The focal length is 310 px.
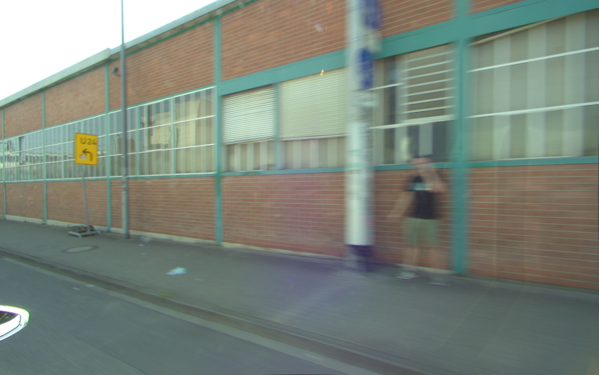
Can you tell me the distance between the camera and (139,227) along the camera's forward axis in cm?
889

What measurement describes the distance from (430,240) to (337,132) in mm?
2413

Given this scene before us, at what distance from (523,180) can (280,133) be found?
4.11 meters

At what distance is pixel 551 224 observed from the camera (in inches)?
154

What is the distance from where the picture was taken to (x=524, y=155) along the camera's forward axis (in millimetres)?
4220

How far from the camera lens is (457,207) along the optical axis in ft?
14.6

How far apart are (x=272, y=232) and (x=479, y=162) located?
385 cm

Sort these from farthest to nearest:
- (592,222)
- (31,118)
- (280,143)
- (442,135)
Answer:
1. (31,118)
2. (280,143)
3. (442,135)
4. (592,222)

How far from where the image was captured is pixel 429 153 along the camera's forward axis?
4.80 metres

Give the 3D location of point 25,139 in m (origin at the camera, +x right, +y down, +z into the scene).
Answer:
(-12.08, -2.25, 13.48)

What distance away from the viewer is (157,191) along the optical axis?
27.7 ft

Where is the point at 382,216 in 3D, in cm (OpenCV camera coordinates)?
(137, 37, 507)

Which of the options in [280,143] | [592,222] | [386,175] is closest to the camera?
[592,222]

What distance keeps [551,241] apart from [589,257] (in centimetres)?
39

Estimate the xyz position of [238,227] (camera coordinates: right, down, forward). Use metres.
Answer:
(-1.36, 0.73, 6.80)

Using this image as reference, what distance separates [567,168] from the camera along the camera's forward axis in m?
3.80

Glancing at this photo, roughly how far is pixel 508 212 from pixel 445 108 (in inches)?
66.3

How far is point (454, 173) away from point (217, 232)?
16.7 feet

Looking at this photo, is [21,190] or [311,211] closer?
[311,211]

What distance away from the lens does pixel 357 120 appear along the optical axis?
183 inches

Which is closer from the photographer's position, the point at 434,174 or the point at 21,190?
the point at 434,174

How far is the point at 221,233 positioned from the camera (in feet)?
23.2

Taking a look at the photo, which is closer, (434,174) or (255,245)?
(434,174)
